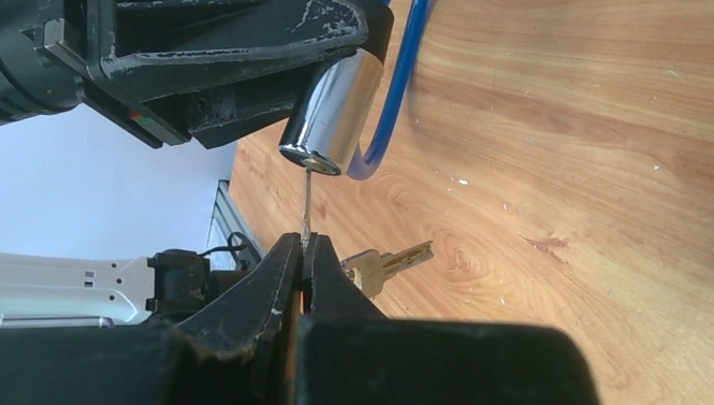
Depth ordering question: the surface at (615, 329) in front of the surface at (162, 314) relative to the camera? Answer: yes
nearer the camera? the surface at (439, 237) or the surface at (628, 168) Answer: the surface at (628, 168)
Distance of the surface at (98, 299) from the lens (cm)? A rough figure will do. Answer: 45 cm
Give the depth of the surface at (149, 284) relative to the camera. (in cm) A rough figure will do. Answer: 49 cm
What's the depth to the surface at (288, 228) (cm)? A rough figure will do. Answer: 55 cm
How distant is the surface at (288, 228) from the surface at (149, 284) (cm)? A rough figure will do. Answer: 17 cm
